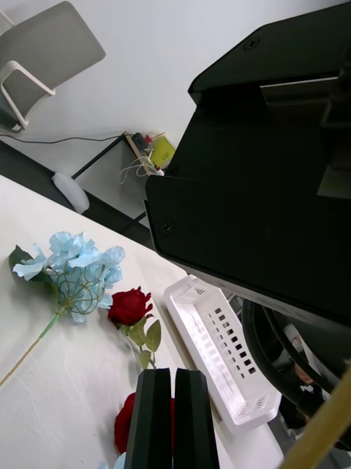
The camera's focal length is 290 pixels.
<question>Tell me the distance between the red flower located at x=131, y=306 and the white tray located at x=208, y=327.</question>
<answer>That's roughly 483 millimetres.</answer>
